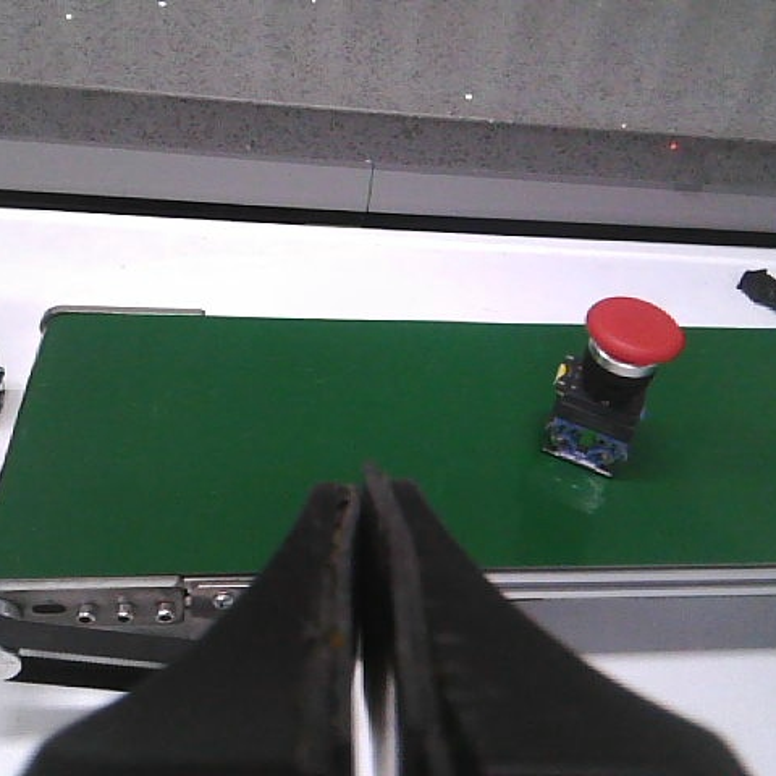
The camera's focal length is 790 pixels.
the red button at (631, 330) real width ... 0.04 meters.
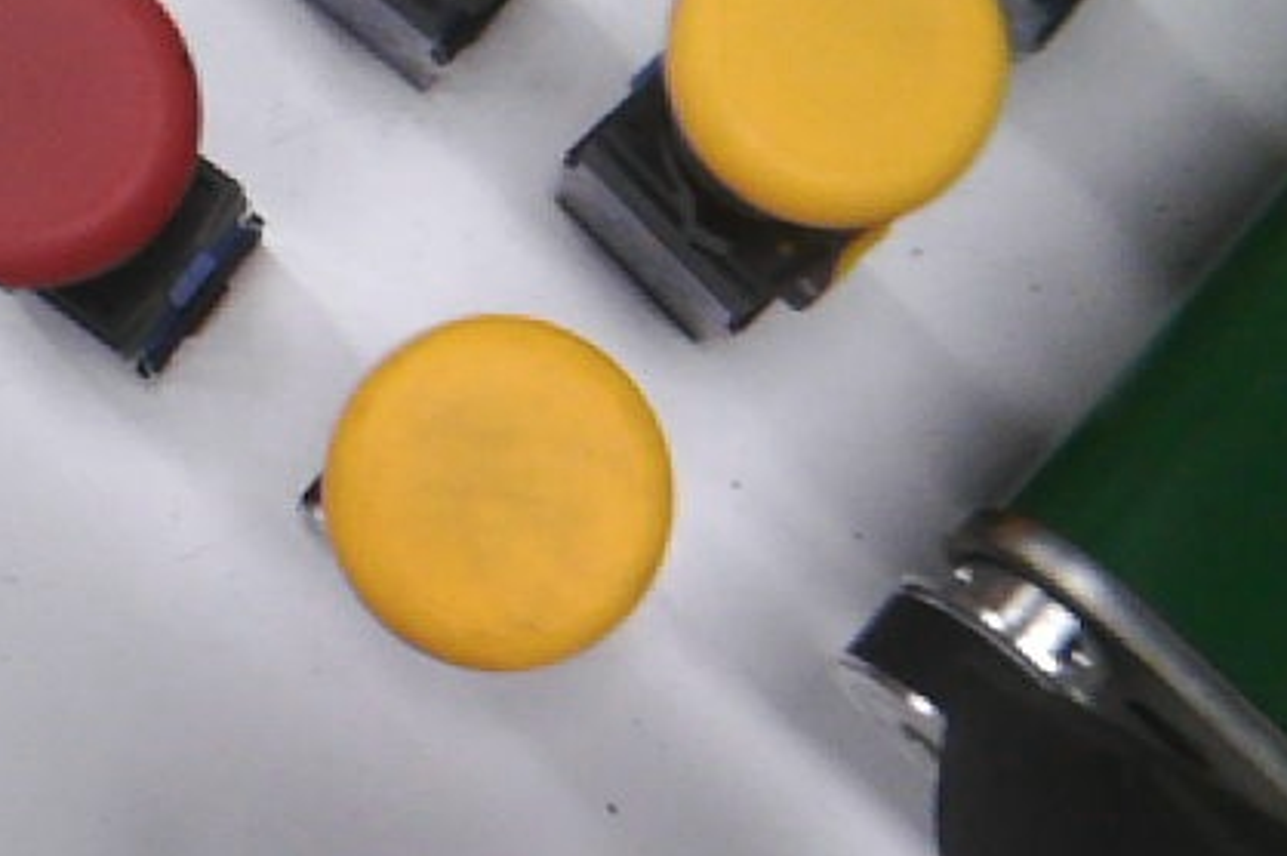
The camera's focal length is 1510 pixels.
the yellow button at (497, 478) real width ... 0.04 meters.
